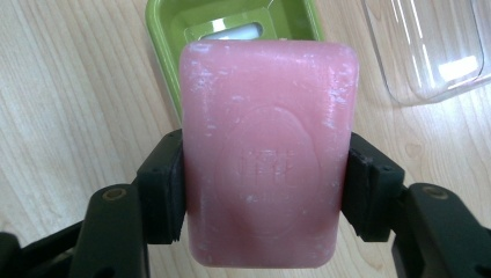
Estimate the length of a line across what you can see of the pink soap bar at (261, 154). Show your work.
Real span ~ 4.5 cm
Edge pixels: (184, 154), (346, 154)
Span in pixels = 346 - 184 = 162 px
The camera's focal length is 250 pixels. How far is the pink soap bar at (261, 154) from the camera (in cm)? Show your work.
Distance from the camera = focal length * real span / span in pixels = 250 * 4.5 / 162 = 6.9 cm
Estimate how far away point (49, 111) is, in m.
0.15
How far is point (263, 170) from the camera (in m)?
0.07
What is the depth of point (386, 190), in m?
0.07
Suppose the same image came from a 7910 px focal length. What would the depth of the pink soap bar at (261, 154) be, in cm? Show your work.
Distance from the camera = focal length * real span / span in pixels = 7910 * 4.5 / 162 = 219.7 cm
